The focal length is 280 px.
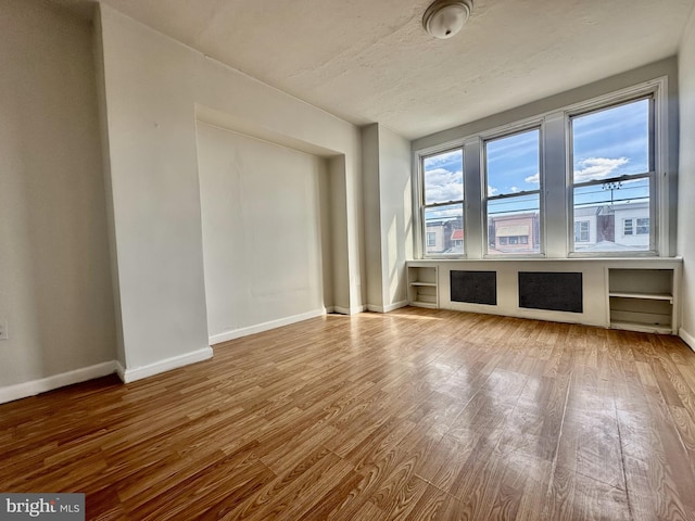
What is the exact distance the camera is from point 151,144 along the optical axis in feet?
7.30

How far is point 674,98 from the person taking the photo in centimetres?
277

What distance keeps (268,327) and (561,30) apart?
4.08 meters

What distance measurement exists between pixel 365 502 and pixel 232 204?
9.61ft

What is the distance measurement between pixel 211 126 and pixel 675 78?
473 cm

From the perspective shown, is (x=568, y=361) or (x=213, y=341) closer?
(x=568, y=361)

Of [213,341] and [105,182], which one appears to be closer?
[105,182]

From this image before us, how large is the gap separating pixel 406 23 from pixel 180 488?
3230mm

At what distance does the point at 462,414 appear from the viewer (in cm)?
156

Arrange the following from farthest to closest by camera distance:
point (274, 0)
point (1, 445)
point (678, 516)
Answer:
1. point (274, 0)
2. point (1, 445)
3. point (678, 516)

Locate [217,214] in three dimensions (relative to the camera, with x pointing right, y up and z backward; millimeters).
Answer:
(-1400, 498, -2994)

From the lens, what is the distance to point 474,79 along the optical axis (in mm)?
3027

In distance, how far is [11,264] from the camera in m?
1.90

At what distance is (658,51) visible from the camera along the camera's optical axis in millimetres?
2688

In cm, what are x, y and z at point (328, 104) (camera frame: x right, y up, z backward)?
(-24, 197, -351)

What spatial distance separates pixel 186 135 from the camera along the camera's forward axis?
7.95 ft

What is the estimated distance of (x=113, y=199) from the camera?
2.05m

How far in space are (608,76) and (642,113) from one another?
0.54m

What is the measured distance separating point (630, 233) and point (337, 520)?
13.1 ft

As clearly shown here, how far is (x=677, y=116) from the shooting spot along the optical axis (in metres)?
2.76

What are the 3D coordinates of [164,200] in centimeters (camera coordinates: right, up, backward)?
(-151, 50, -230)

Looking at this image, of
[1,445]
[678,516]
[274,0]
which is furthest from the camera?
[274,0]
